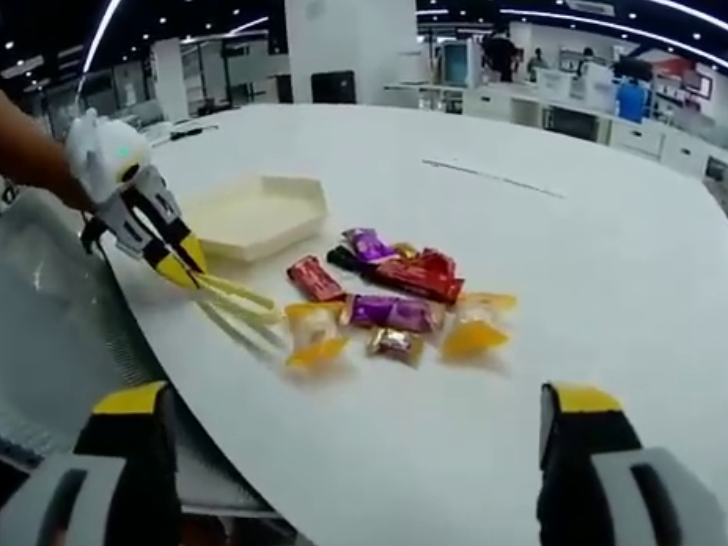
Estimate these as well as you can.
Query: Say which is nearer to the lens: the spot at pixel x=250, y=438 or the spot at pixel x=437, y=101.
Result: the spot at pixel x=250, y=438
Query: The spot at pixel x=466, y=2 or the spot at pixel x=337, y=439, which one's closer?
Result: the spot at pixel x=337, y=439
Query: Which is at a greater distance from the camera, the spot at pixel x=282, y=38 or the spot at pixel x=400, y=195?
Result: the spot at pixel x=282, y=38
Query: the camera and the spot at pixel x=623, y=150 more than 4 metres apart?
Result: no
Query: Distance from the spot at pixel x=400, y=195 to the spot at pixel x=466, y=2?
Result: 6.84 metres
